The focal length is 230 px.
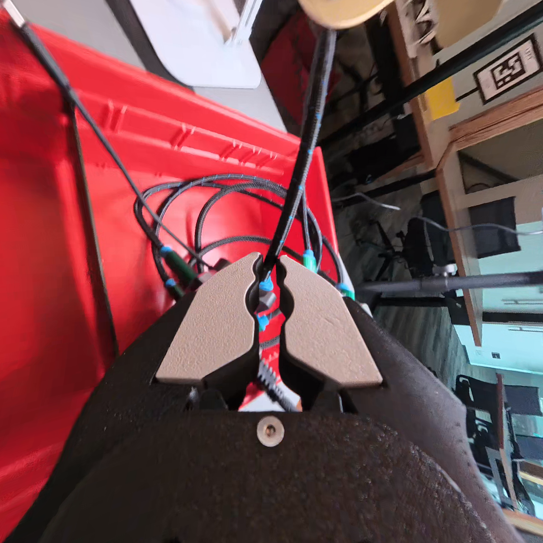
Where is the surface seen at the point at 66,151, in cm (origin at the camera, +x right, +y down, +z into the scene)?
(-15.1, -8.9, 16.8)

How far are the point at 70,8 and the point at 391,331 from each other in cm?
275.6

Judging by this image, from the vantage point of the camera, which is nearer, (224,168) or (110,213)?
(110,213)

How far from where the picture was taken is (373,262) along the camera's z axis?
2249 millimetres

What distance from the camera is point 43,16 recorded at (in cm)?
18.4

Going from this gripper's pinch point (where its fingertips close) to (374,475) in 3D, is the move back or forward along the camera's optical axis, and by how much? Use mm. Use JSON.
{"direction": "back", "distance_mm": 101}

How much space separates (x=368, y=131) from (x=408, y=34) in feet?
5.305

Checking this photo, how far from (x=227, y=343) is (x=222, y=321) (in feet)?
0.034

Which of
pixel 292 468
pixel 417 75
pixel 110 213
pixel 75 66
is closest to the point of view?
pixel 292 468

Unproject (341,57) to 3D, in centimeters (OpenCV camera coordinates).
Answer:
(68.4, -209.7, 223.6)

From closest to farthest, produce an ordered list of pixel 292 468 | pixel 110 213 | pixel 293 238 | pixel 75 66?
pixel 292 468, pixel 75 66, pixel 110 213, pixel 293 238

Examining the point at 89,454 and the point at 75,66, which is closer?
the point at 89,454

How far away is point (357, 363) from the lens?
0.068 metres

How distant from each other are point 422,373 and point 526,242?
4958mm

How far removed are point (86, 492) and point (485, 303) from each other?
5.637m

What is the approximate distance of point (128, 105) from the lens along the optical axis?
0.475 ft

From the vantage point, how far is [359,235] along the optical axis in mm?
2091

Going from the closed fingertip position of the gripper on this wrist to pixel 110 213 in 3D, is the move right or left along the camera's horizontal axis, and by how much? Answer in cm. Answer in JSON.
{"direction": "left", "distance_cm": 13.9}

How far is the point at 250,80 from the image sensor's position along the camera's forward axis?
332mm

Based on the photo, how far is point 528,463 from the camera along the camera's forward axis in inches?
130.08

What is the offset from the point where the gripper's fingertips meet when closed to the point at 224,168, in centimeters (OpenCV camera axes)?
(-4.8, -10.0, 9.6)

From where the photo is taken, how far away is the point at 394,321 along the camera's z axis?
2454mm

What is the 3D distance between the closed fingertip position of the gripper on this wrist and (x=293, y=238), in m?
0.155

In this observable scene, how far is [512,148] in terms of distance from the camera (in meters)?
3.406

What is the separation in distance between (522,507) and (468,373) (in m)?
3.335

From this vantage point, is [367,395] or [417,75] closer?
[367,395]

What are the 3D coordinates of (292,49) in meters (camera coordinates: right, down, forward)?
(0.111, -1.189, 1.220)
